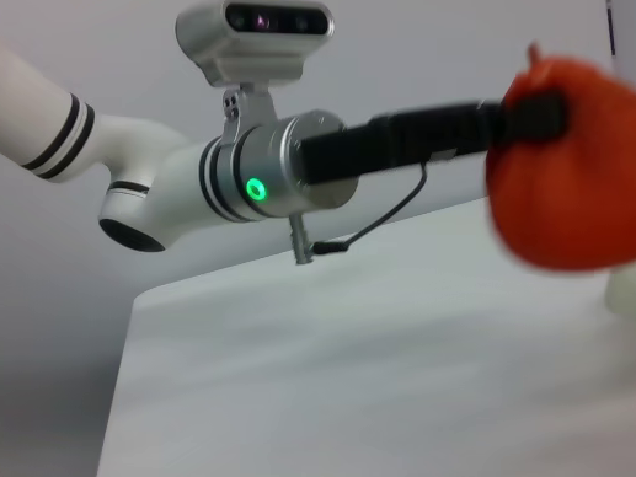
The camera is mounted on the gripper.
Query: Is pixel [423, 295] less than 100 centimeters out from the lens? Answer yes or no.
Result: Yes.
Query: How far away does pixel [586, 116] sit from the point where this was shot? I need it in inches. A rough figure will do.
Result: 14 inches.
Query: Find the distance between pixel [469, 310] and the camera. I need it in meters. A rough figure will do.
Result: 0.60 meters.
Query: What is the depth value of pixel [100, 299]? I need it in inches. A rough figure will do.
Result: 33 inches.
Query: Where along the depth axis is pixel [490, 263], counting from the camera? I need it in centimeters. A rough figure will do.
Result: 69 centimeters.
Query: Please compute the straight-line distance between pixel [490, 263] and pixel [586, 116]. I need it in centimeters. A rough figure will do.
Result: 36 centimeters.
